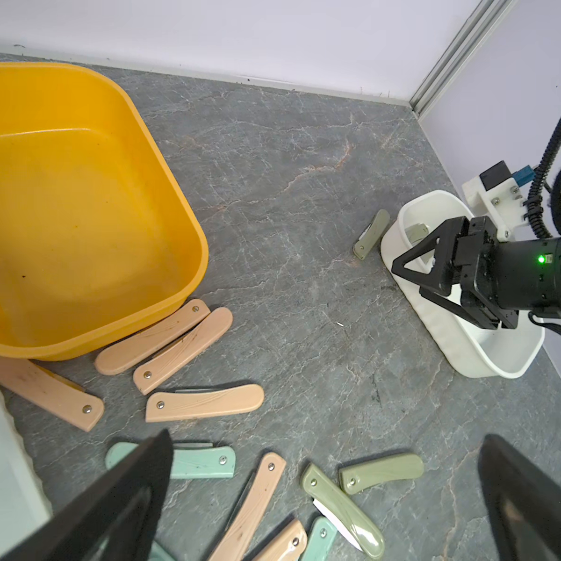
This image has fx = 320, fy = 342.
To push the teal knife seen at (204,460) toward the gripper, which side of it should your hand go on, right or left, as seen from the camera?
A) right
B) left

B

A stop to keep the teal knife seen at (204,460) from being shoved away by the gripper should go on which side of the teal knife seen at (204,460), left or right, in the camera's view?
A) left
B) right

A

